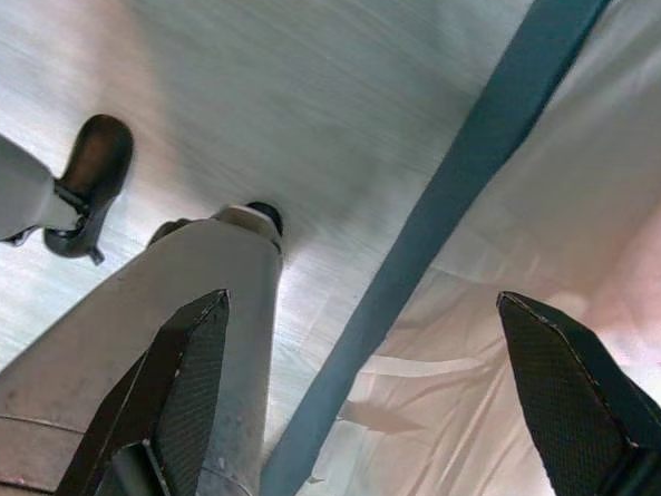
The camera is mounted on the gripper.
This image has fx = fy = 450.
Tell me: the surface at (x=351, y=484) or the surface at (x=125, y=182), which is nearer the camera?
the surface at (x=351, y=484)
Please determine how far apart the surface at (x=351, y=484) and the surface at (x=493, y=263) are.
204 millimeters
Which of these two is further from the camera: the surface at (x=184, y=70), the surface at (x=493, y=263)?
the surface at (x=184, y=70)
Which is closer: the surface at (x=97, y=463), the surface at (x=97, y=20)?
the surface at (x=97, y=463)
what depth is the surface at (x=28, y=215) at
375 millimeters
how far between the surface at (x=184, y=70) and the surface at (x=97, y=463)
562 millimeters
